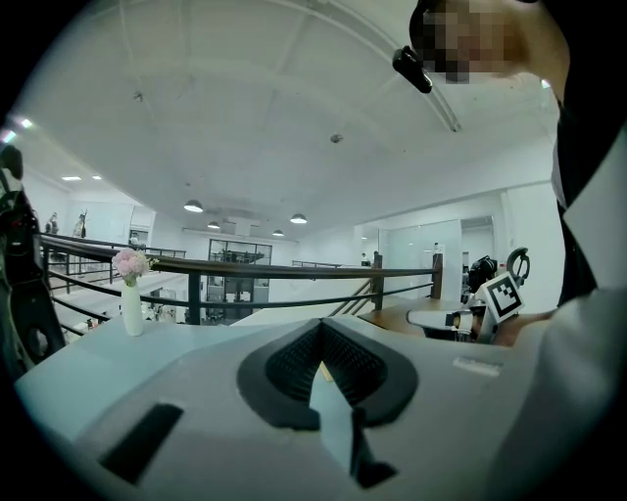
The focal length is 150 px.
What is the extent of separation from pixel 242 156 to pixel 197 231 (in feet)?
14.338

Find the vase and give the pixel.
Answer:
(130, 297)

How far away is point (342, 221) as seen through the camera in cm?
448.6

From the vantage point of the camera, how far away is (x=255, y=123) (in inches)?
91.44

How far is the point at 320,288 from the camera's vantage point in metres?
2.661

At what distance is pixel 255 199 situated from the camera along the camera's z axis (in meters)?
5.443

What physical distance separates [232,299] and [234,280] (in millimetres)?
1049

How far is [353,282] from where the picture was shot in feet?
10.101

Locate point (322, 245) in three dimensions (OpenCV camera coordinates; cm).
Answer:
(16.3, -12.0, 579.7)

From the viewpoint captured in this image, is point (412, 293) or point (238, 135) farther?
point (412, 293)

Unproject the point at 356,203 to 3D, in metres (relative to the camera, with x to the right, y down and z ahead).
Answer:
(1.052, -1.274, 4.004)

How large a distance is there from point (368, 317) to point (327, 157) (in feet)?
12.090

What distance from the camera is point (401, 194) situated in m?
2.848

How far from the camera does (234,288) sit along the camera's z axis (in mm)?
7182

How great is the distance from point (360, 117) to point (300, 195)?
11.237ft

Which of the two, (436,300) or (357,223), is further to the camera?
(357,223)

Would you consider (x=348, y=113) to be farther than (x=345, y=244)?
No

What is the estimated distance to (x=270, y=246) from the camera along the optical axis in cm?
646.5
